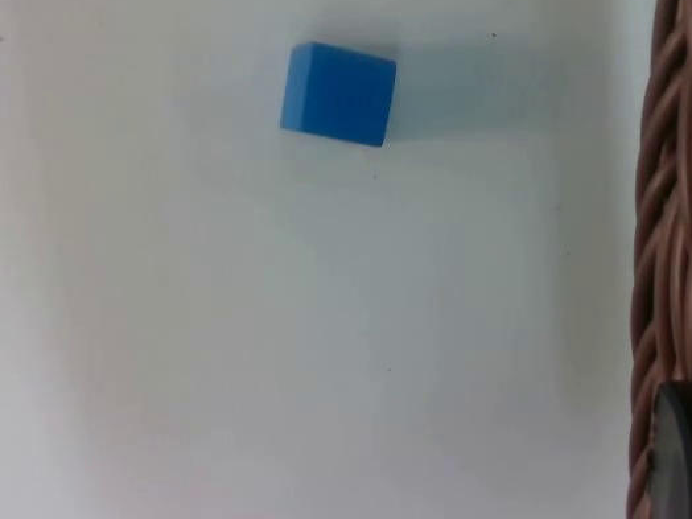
the small blue cube breadth (cm):
3.5
distance camera to the small blue cube (cm):
26.1
